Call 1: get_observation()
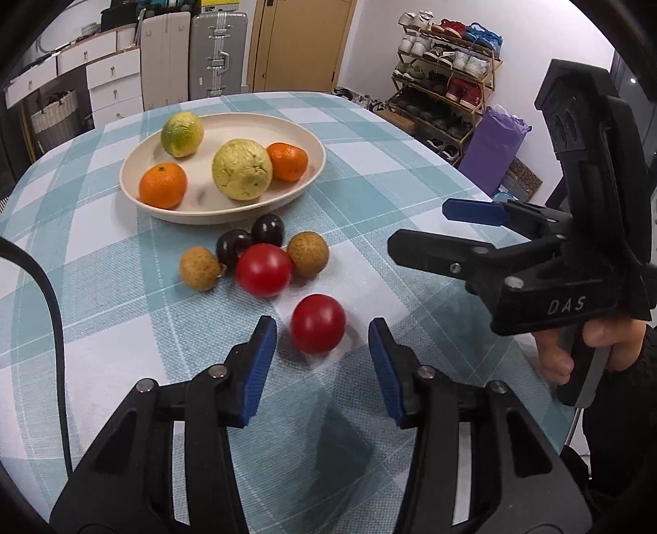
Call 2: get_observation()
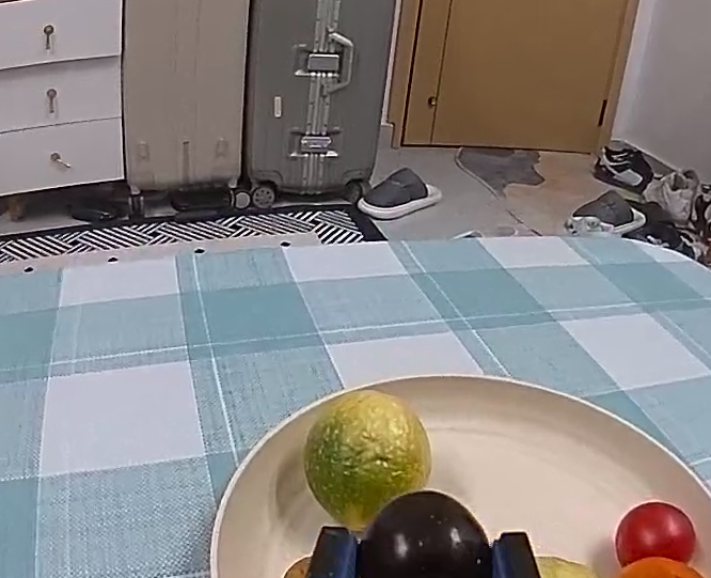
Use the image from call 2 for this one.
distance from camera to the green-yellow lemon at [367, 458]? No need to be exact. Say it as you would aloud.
twenty-three centimetres
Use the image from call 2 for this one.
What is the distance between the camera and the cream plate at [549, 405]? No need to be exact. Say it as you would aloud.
thirty centimetres
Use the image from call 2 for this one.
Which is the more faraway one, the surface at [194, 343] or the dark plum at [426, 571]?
the surface at [194, 343]
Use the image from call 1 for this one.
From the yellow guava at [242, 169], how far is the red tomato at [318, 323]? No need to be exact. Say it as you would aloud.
twelve centimetres
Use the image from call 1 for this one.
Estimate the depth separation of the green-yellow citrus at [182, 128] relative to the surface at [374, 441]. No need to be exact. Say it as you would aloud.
ten centimetres
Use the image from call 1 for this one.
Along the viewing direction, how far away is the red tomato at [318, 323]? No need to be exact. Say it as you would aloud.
twelve centimetres
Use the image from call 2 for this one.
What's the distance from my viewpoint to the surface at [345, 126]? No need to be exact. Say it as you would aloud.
one hundred sixty-five centimetres
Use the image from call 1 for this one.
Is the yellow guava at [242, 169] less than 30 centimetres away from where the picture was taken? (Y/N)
Y
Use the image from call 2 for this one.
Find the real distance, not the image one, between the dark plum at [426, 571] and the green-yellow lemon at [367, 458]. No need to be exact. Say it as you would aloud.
twelve centimetres
